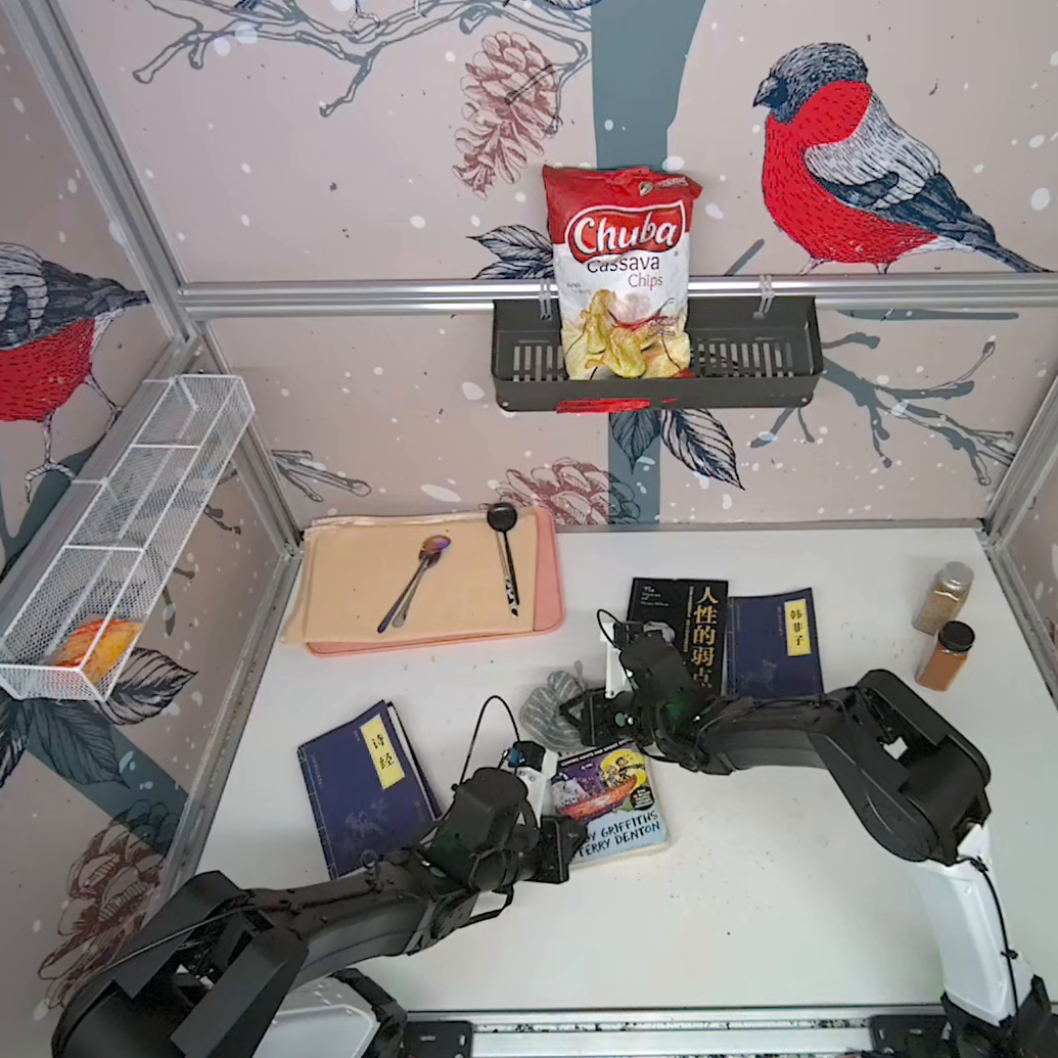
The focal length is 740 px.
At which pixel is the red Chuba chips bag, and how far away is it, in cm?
(619, 237), 83.0 cm
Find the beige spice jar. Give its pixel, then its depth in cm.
(944, 597), 103.4 cm
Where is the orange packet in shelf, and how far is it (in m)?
(103, 651), 0.677 m
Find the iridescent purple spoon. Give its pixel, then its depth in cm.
(432, 546), 120.4 cm
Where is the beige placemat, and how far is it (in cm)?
(403, 576), 116.4 cm
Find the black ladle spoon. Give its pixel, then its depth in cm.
(502, 517), 124.4 cm
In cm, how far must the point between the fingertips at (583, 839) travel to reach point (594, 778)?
7.9
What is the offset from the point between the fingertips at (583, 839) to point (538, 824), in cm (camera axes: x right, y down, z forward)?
-4.5, -4.5, -8.5
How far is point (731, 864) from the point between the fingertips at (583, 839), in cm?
17.9
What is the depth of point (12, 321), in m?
0.725
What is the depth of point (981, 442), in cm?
119.7
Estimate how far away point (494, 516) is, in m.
1.244
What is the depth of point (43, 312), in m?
0.761
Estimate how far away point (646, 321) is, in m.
0.859
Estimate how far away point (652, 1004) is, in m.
0.788
